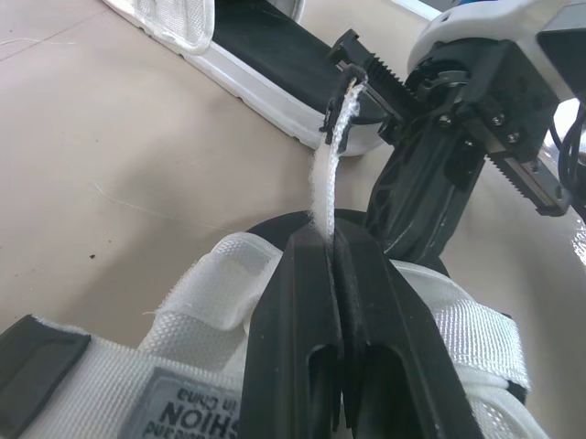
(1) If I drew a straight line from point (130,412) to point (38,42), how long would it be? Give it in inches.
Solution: 7.9 inches
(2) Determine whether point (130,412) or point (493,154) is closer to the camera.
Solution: point (130,412)
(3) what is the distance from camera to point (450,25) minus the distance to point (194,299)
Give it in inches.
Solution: 1.7 inches
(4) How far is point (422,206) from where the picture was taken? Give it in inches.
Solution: 4.9 inches
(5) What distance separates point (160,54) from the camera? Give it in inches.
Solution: 8.4 inches
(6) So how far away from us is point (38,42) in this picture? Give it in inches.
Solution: 7.3 inches
